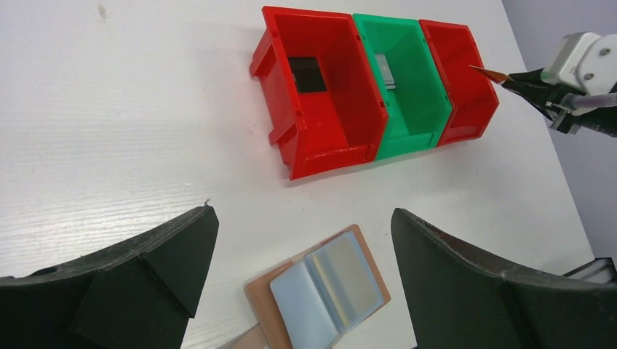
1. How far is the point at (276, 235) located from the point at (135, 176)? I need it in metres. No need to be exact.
0.15 metres
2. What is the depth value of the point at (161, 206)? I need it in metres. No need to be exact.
0.30 metres
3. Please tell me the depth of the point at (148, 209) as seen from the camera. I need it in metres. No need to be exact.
0.30 metres
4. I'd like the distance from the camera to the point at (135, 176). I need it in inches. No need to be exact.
12 inches
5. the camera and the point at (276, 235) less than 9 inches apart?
No
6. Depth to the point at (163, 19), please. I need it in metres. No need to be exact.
0.35 metres
